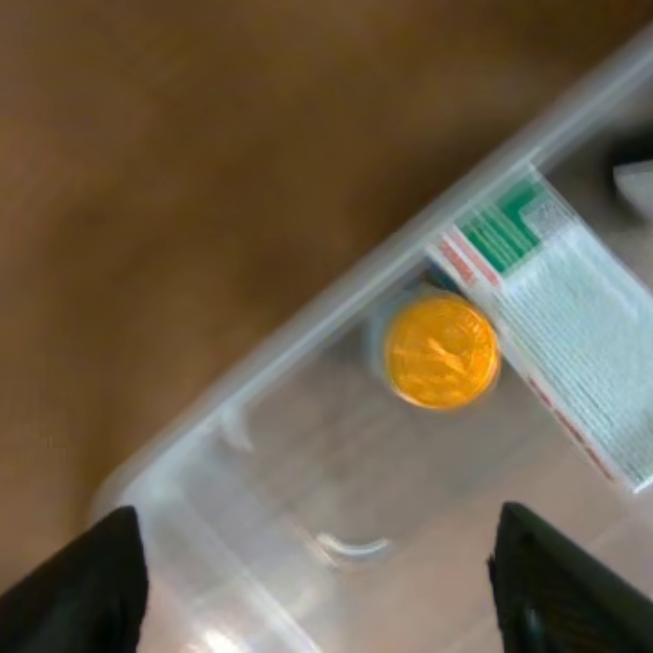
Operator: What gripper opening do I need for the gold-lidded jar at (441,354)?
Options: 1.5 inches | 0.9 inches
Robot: 1.5 inches
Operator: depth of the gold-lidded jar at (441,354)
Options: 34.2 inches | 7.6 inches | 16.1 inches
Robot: 7.6 inches
